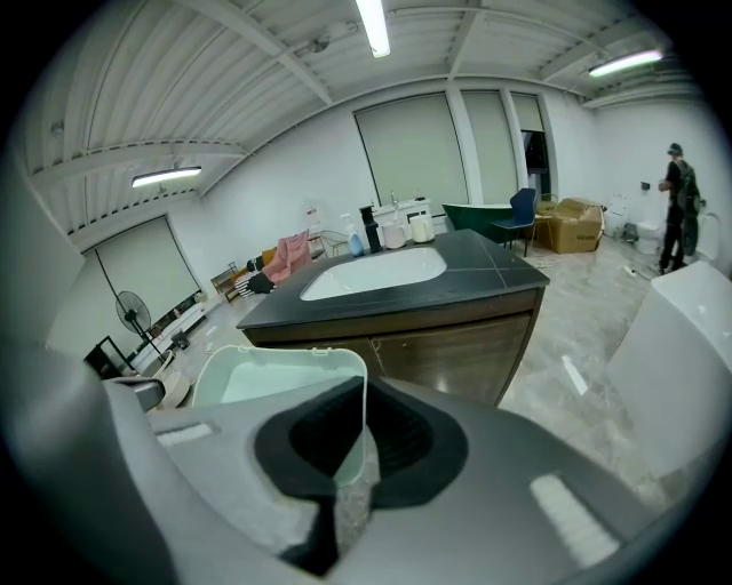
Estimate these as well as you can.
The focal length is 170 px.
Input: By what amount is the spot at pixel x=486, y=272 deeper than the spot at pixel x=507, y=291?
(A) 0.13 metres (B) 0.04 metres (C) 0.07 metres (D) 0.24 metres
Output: (C)
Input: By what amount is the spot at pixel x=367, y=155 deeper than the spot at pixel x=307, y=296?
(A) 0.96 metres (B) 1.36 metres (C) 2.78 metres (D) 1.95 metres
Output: (D)
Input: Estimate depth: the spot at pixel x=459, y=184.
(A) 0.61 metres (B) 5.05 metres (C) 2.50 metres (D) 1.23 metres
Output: (C)
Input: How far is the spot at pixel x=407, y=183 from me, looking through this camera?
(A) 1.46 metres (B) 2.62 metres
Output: (B)
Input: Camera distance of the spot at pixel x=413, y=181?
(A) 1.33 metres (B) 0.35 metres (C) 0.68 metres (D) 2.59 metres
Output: (D)
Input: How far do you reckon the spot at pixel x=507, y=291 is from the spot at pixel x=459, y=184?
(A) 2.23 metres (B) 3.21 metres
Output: (B)
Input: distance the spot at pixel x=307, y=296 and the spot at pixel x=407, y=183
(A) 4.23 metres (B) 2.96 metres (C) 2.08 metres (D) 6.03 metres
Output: (B)
